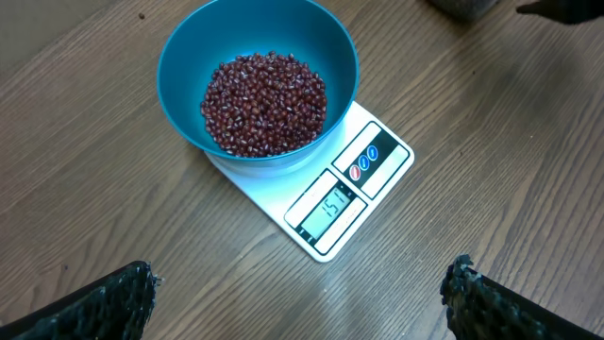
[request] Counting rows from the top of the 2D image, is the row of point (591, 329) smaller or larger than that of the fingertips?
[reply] Larger
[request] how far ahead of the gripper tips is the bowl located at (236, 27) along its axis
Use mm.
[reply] Around 259 mm
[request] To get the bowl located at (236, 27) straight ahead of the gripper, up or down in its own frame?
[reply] Up
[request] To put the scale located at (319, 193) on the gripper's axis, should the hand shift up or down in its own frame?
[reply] Down
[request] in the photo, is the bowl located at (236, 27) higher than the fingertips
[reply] Yes
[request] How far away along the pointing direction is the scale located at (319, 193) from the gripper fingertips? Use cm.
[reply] Around 19.2 cm
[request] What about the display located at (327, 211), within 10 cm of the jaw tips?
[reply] No
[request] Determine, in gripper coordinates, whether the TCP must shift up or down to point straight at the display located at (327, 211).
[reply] Down
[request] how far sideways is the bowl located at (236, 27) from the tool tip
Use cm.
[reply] Left 6.8 cm
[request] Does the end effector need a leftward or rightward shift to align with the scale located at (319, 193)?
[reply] Right
